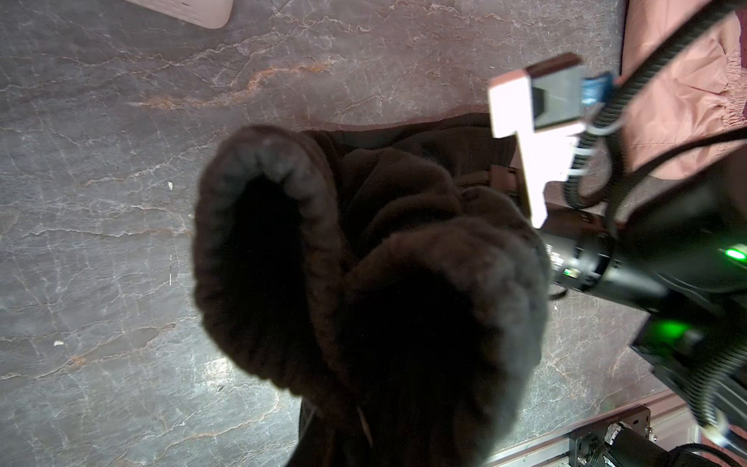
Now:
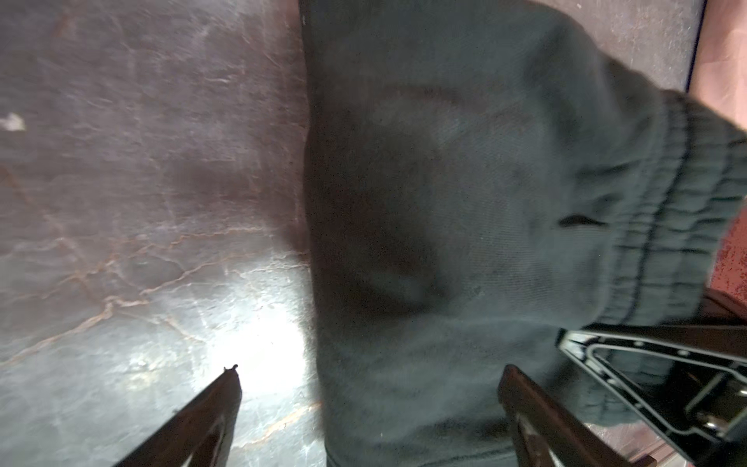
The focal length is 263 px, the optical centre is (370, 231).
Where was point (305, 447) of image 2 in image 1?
hidden
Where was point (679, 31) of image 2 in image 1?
[599, 51]
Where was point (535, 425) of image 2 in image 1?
on the gripper
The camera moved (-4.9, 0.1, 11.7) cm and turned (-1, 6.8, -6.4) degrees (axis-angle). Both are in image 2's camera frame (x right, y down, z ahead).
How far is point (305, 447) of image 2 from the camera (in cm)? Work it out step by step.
Same point in image 1: hidden, so can't triangulate
Estimated depth ≈ 16.5 cm
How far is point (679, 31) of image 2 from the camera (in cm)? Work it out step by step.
Same point in image 1: (599, 51)
Lens distortion: small, but non-square pixels can throw off triangulation
Estimated depth ≈ 31.7 cm
